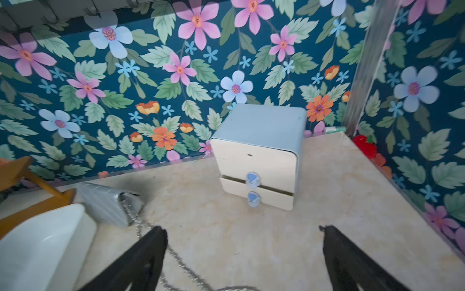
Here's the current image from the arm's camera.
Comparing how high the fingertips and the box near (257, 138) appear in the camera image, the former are lower.
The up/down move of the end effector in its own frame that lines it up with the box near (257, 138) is 36 millimeters down.
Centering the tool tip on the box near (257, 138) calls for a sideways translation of 33 millimeters right.
